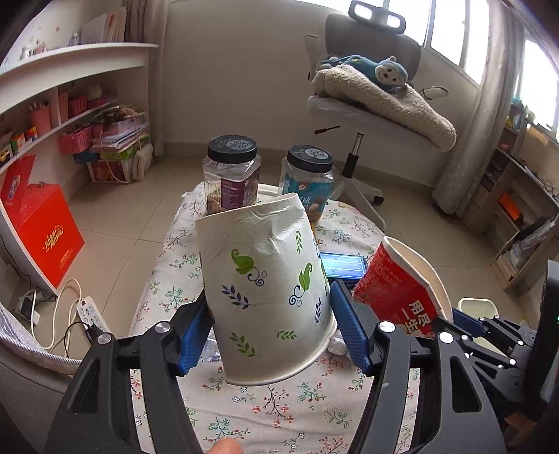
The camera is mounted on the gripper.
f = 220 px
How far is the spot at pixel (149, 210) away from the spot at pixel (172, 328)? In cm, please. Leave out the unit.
93.3
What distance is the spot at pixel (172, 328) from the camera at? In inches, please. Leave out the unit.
2.8
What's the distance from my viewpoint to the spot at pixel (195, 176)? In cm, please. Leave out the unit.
109.1
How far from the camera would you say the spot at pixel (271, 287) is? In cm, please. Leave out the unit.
9.0
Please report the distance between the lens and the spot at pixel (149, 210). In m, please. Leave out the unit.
0.837
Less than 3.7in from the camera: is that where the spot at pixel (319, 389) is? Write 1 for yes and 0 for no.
0
